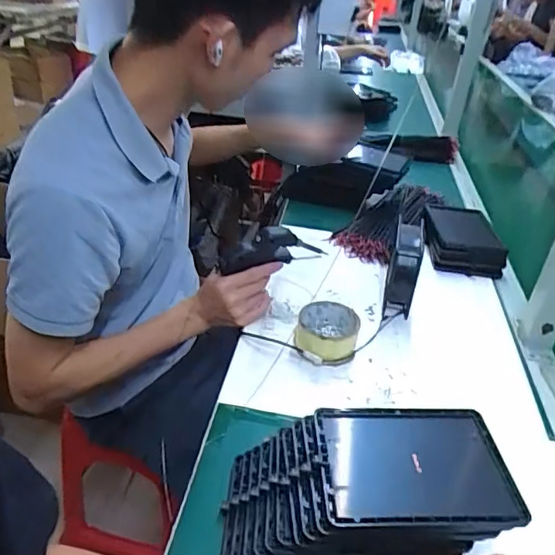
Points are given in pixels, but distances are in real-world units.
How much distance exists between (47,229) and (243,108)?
2.985 ft

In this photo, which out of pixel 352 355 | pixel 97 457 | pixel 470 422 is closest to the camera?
pixel 470 422

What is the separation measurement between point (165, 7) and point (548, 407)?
712mm

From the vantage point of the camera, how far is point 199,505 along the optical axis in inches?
20.94

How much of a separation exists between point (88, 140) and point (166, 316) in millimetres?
263

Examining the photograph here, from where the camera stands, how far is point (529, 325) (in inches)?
28.96

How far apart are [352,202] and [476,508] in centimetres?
76.8

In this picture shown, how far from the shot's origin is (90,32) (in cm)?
141.8

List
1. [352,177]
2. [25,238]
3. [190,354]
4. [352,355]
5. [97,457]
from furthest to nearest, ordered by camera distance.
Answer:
[352,177], [97,457], [190,354], [352,355], [25,238]

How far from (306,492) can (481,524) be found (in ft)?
0.46

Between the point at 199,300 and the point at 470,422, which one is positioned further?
the point at 199,300

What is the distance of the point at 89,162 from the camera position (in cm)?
61.0

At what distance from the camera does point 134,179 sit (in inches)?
25.98

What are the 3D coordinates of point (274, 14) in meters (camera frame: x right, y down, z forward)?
(-0.003, -0.322, 0.611)

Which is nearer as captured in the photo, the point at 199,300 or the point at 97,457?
the point at 199,300

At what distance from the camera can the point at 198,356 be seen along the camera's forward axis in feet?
2.80

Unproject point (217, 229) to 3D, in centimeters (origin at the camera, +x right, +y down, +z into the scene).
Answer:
(-21.8, -17.3, 181.8)

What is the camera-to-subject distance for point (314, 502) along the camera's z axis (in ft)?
1.36

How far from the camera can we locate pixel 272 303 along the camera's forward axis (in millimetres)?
786

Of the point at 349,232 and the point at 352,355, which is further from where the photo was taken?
the point at 349,232

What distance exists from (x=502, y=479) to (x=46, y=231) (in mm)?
534

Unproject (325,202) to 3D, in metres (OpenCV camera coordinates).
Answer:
(0.108, -0.169, 1.119)

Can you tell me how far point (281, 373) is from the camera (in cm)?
67.0
